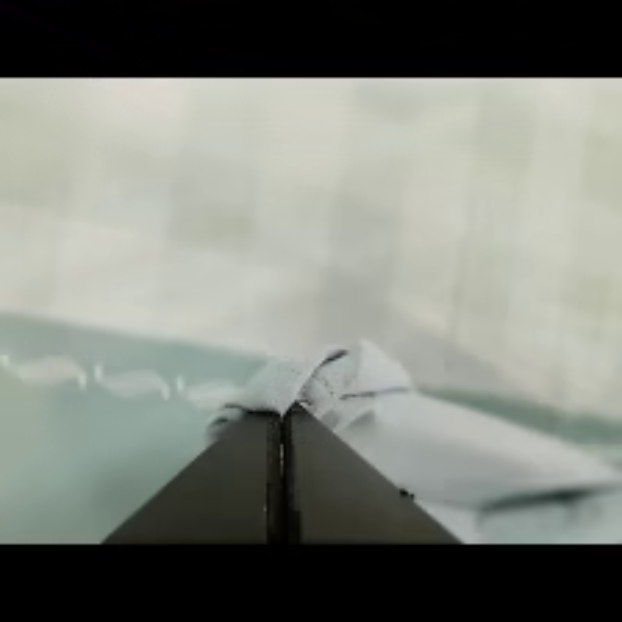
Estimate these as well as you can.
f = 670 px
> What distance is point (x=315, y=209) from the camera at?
approx. 30.6cm
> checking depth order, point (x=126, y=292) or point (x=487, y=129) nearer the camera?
point (x=126, y=292)
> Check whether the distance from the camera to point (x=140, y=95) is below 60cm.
yes
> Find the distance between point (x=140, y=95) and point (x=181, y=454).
approx. 14.8cm
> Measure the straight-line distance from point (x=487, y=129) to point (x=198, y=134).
approx. 16.0cm
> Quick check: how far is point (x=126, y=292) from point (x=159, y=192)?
approx. 4.3cm
